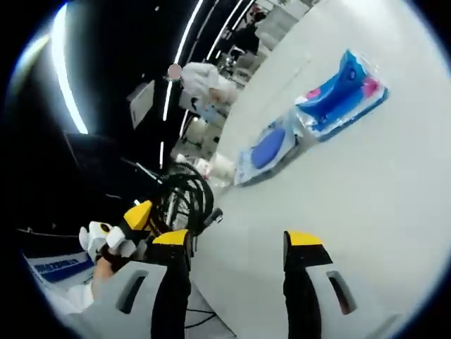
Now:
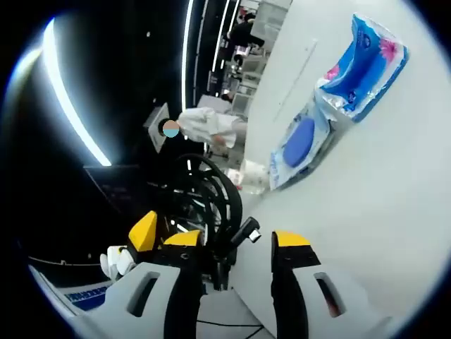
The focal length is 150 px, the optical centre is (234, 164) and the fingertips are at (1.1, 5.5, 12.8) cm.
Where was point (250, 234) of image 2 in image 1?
[211, 223]
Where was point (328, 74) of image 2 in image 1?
[308, 94]
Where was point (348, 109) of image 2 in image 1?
[316, 129]
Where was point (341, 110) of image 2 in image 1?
[309, 129]
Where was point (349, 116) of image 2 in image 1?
[315, 135]
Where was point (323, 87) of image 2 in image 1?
[299, 105]
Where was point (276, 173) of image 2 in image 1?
[242, 170]
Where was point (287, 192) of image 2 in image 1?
[249, 189]
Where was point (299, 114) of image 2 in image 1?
[274, 122]
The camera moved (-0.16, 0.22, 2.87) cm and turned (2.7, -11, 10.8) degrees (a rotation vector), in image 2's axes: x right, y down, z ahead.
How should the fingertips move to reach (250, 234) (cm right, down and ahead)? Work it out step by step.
In image 1: (211, 223)
Lens distortion: small
Without the rotation = (211, 223) rotated by (-2.7, 11, -10.8) degrees = (252, 232)
Shift in x = 252 − 250 = 2 px, too small to triangulate
Depth ≈ 11.7 cm
Right of the camera ≈ 1.3 cm
Down from the camera ≈ 6.0 cm
From the fingertips = (right, down, depth) − fingertips = (1.3, 6.0, 11.7) − (1.1, 5.5, 12.8) = (0.2, 0.5, -1.1) cm
Between the fingers? yes
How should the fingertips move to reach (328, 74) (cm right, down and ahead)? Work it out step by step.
In image 1: (308, 94)
Lens distortion: too large to triangulate
Depth ≈ 17.3 cm
Right of the camera ≈ 15.1 cm
Down from the camera ≈ -14.5 cm
From the fingertips = (right, down, depth) − fingertips = (15.1, -14.5, 17.3) − (1.1, 5.5, 12.8) = (14.0, -20.0, 4.5) cm
Between the fingers? no
